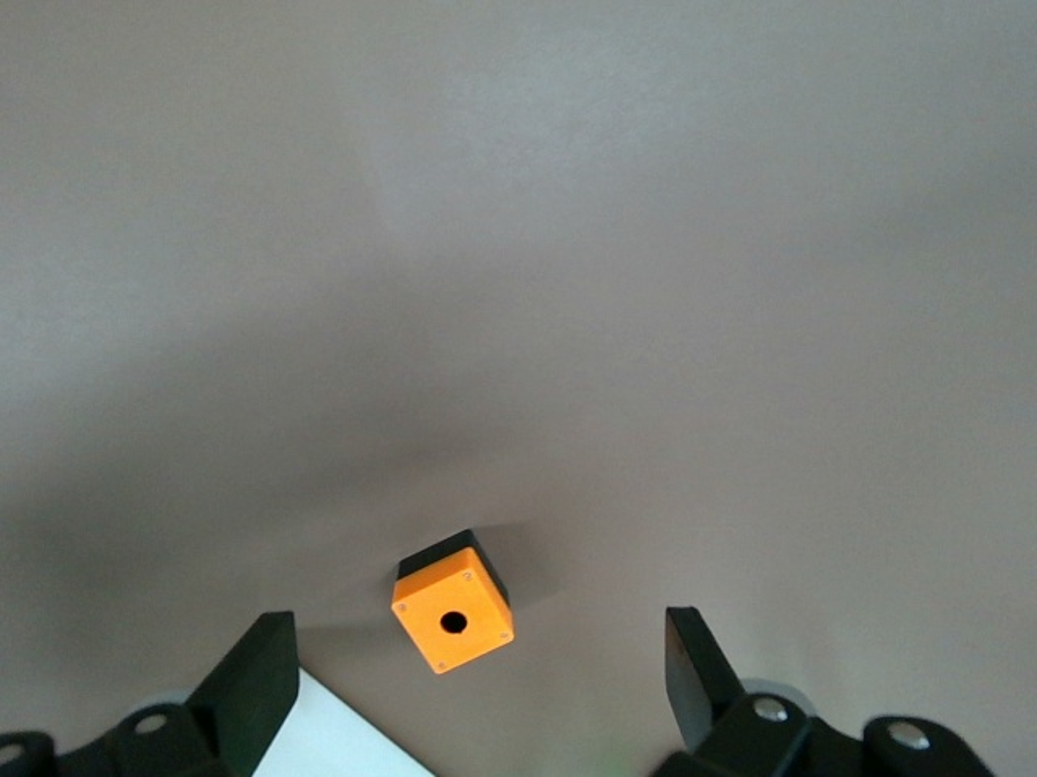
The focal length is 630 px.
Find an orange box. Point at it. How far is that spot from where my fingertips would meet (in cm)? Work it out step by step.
Where the fingertips would meet: pixel (480, 619), depth ≈ 16.4 cm
Orange box: pixel (451, 606), depth ≈ 49.7 cm
Ahead = object depth − fingertip depth = 49.7 − 16.4 = 33.3 cm
Right of the fingertips ≈ -4.6 cm
Down from the fingertips ≈ 11.1 cm
Straight-line distance = √(ahead² + right² + down²) = √(33.3² + (-4.6)² + 11.1²) = 35.4 cm
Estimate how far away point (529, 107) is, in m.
0.452
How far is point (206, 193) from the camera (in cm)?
45.1
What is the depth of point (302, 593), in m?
0.552
